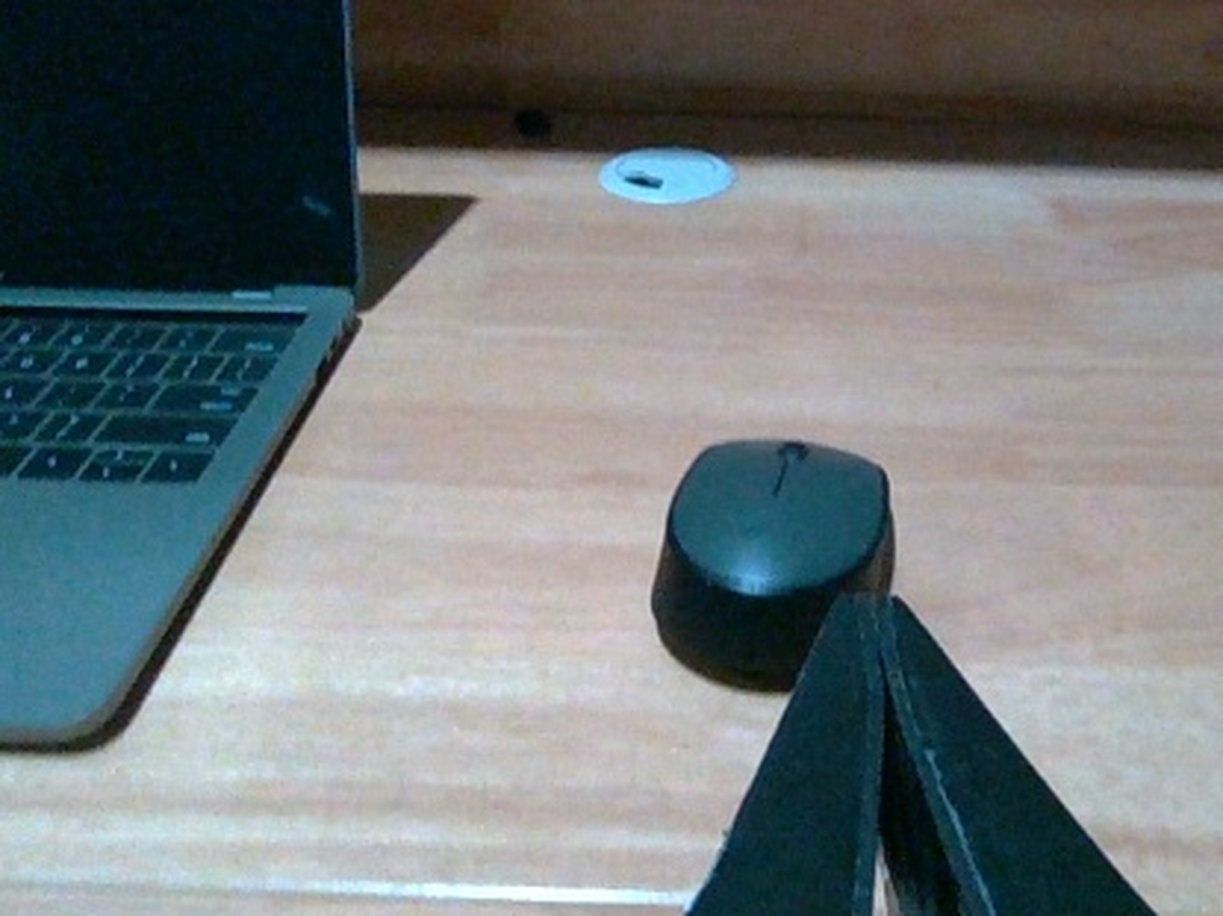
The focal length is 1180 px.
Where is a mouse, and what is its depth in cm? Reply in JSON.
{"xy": [779, 528], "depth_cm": 29.8}
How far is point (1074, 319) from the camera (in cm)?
45.5
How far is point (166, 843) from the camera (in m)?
0.248
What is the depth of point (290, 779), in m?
0.263
